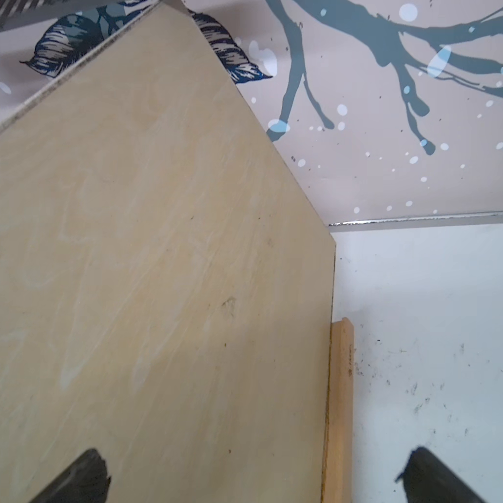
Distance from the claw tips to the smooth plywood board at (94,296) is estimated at 0.102 m.
